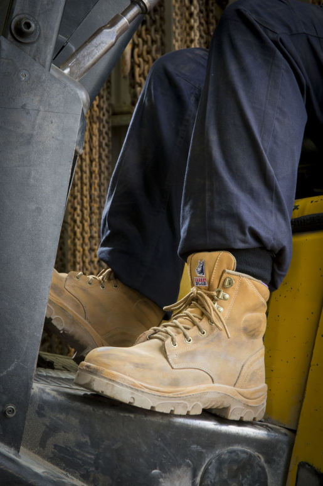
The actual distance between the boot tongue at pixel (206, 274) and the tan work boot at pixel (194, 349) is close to 122 millimeters.
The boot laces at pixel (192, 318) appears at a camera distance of 1051 millimeters.
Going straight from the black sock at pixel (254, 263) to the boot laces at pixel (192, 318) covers 136 millimeters.
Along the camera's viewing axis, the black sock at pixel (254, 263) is 1072 millimeters out.
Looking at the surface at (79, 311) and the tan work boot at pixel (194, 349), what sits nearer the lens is the tan work boot at pixel (194, 349).
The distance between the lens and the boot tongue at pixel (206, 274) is 1061 millimeters.
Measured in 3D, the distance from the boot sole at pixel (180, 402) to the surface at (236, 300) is 186 millimeters.
